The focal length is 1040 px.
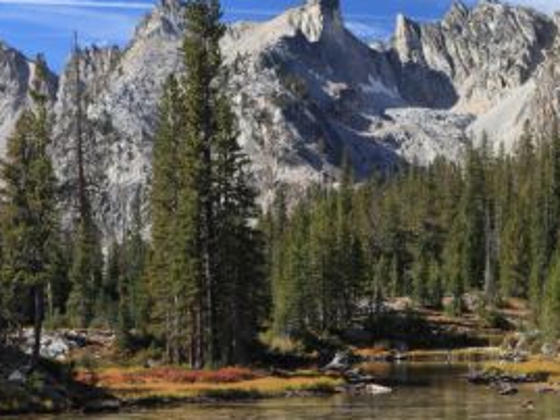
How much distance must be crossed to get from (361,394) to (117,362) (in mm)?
20590

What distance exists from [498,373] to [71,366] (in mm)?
22038

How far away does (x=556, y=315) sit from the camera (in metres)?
73.9

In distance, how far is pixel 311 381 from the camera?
51284 mm

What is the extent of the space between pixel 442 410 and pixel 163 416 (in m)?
11.2

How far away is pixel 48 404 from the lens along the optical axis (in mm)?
43845

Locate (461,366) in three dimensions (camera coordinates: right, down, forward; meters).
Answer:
(11.95, 10.37, 67.28)

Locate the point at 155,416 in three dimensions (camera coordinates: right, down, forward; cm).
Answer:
(-498, 828, 4126)

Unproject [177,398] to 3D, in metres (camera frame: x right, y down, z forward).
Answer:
(-4.58, 8.47, 46.40)

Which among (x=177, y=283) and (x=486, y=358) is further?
(x=486, y=358)

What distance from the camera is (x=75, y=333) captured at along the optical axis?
74852mm

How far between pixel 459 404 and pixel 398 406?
2.57 meters

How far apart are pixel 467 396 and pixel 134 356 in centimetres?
2632

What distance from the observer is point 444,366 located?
6796 cm

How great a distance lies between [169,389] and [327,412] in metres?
10.0

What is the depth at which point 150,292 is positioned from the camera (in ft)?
222

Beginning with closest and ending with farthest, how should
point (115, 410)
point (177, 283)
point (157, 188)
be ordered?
1. point (115, 410)
2. point (177, 283)
3. point (157, 188)

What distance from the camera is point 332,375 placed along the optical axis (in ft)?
183

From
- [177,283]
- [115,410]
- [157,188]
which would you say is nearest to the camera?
[115,410]

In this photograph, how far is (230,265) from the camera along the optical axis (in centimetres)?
6109

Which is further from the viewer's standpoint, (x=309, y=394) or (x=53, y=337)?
(x=53, y=337)

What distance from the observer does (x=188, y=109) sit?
60439 mm

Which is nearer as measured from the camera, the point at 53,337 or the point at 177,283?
the point at 177,283
